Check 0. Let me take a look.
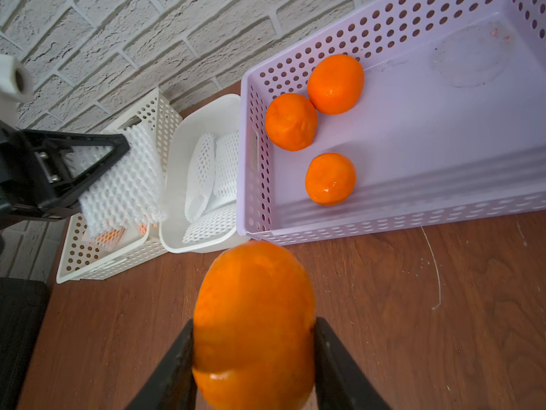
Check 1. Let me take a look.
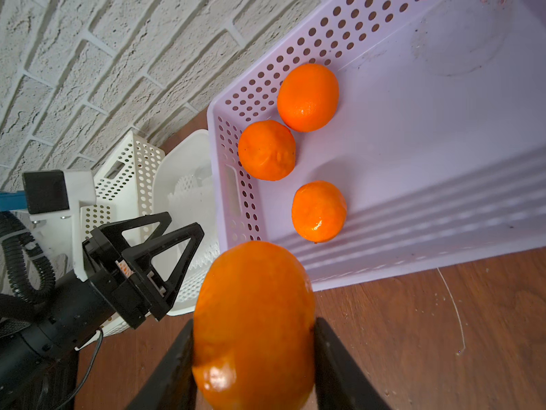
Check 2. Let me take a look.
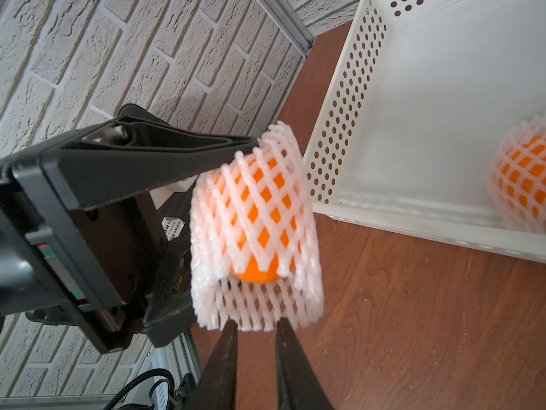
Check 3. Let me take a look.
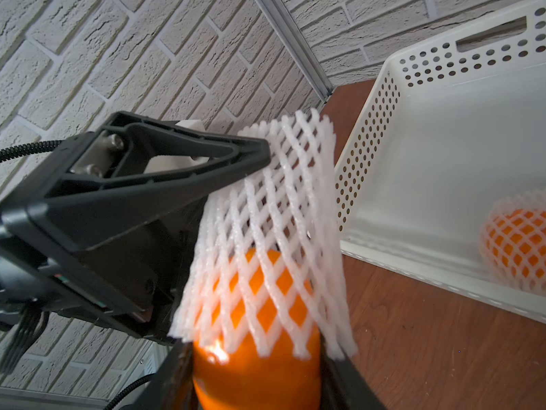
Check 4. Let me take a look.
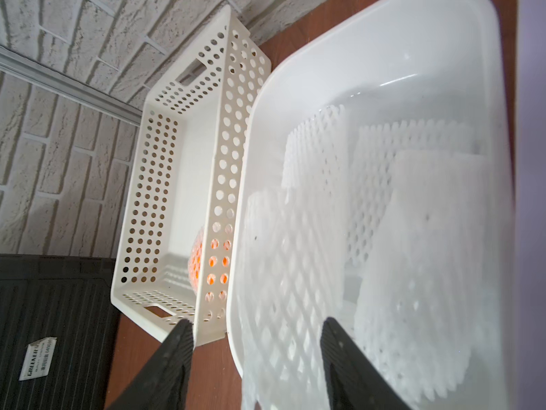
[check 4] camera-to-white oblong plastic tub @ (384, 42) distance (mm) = 163
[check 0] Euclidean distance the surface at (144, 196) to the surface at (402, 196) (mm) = 284
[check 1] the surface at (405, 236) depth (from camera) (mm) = 235
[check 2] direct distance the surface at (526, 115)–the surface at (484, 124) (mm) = 27
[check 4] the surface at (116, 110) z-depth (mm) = 589
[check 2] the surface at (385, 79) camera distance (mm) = 344
